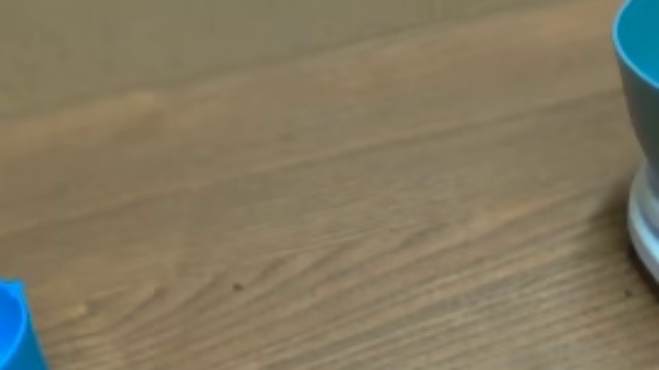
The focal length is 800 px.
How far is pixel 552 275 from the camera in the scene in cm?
35.8

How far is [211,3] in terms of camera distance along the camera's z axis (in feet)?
1.914

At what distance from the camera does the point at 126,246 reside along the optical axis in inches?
17.08

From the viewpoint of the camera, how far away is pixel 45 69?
58.8cm

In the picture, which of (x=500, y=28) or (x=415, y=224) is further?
(x=500, y=28)

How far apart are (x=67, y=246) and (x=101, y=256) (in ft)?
0.092

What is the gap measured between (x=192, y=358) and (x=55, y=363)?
66mm

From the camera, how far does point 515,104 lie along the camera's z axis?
19.37 inches

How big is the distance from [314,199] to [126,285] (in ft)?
0.362

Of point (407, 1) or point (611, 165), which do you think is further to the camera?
point (407, 1)

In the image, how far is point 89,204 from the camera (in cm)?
47.5

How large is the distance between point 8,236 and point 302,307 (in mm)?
200

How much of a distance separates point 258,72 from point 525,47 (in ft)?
0.638

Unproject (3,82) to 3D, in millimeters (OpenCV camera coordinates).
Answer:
(-244, -77, 588)

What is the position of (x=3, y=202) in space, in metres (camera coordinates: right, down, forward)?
(-0.204, 0.011, 0.495)

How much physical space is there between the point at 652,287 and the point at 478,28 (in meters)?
0.299

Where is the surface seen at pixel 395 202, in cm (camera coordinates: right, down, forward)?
(3.5, 0.9, 42.5)

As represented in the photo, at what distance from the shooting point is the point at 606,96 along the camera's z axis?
1.573ft

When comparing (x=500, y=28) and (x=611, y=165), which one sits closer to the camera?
(x=611, y=165)

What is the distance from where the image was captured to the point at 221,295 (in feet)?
1.261

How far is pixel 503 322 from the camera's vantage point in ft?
1.116
